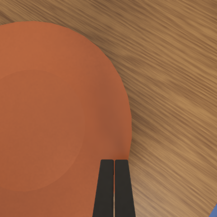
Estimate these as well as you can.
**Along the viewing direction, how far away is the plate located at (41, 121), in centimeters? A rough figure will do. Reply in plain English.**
The range from the camera to the plate located at (41, 121) is 18 centimeters.

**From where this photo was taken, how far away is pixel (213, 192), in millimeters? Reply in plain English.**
Seen from the camera, pixel (213, 192) lies at a depth of 152 millimeters.

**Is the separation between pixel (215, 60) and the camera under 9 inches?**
yep

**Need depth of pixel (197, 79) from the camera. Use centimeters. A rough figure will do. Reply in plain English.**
Pixel (197, 79) lies at roughly 17 centimeters from the camera.

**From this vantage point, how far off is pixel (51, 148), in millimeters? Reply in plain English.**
Looking through the camera, pixel (51, 148) is about 173 millimeters away.

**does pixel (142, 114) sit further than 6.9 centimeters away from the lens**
yep

